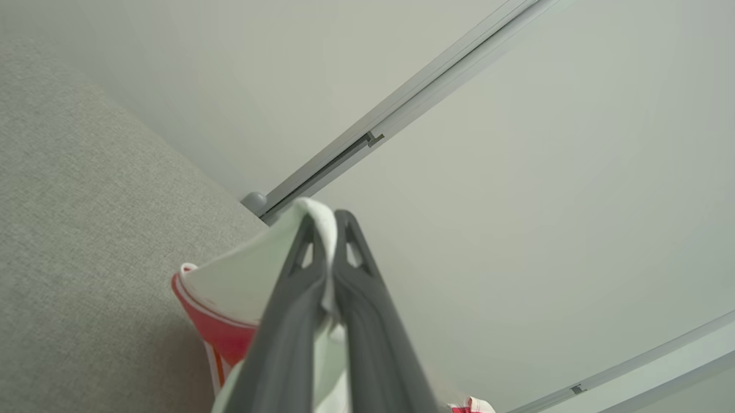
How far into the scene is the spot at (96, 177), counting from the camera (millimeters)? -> 248
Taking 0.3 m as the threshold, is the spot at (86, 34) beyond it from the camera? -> yes
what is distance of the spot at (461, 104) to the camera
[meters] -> 0.684
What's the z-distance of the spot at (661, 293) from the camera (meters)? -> 0.995
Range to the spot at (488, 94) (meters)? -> 0.679
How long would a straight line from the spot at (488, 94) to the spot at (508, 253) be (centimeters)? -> 39.4
